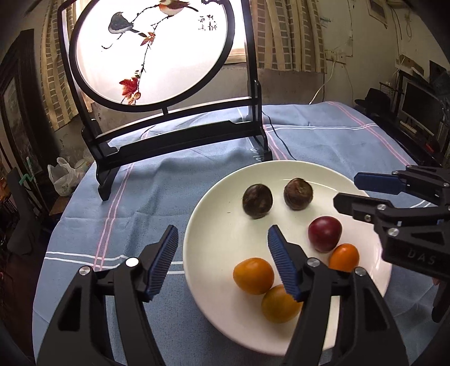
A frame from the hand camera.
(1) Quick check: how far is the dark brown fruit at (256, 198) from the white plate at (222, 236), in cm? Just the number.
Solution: 6.2
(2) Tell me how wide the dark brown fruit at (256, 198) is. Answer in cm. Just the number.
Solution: 3.8
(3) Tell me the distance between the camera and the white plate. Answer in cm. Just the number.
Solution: 20.4
